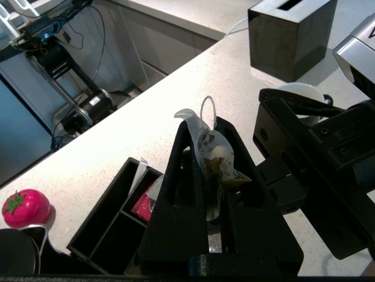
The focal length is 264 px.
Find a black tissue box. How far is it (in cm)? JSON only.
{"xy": [290, 31], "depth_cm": 51.4}
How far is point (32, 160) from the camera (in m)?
1.74
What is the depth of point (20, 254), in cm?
27.5
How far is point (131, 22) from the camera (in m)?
1.26
